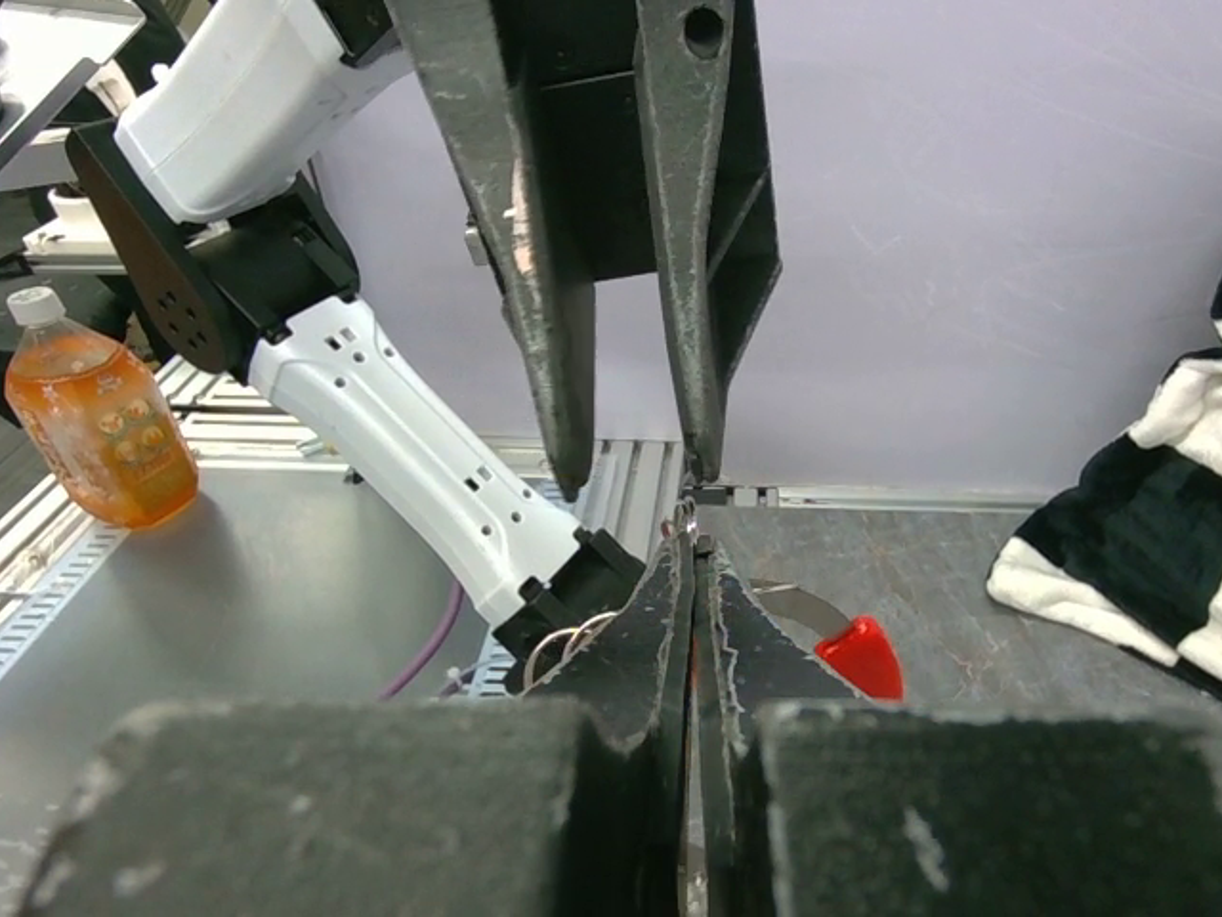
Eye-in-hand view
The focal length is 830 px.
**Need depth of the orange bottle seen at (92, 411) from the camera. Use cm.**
About 62.6 cm from the camera.

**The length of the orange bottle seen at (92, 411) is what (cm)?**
20.6 cm or so.

